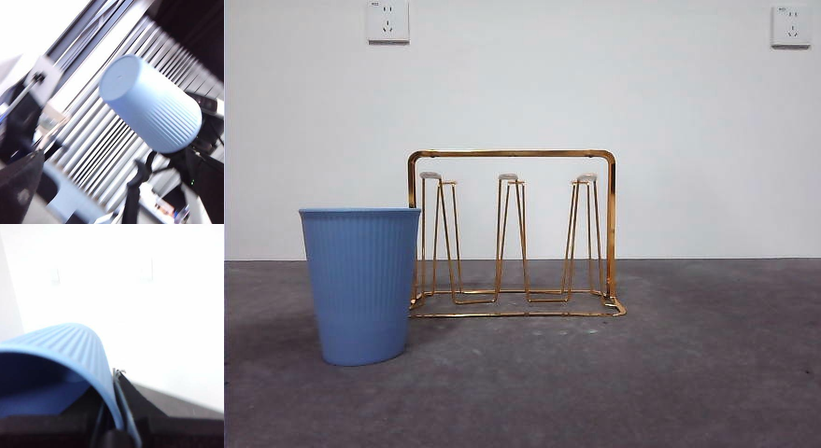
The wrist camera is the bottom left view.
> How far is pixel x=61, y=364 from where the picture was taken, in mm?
189 mm
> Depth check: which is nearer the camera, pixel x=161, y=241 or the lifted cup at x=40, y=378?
the lifted cup at x=40, y=378
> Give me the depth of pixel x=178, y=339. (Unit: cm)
79 cm
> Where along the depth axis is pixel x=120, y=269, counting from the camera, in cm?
82 cm
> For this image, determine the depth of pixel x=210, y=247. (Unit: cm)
63 cm
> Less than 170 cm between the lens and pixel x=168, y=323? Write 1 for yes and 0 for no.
1
